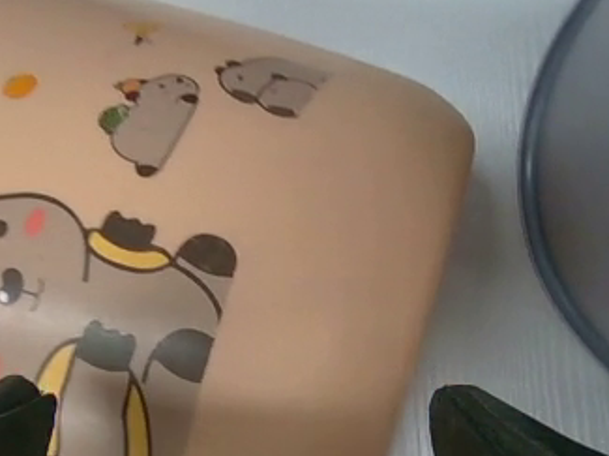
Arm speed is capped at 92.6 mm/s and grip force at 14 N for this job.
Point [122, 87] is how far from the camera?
17.5 centimetres
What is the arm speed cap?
92.6 mm/s
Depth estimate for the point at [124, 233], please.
15.9 centimetres
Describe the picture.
A close view shows a tan object with rounded corners and cartoon animal pictures on it, beside a round grey object on a pale surface, with black gripper tips at the bottom.
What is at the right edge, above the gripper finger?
A round grey object with a dark rim
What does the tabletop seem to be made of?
It looks like pale wood or a wood-effect laminate.
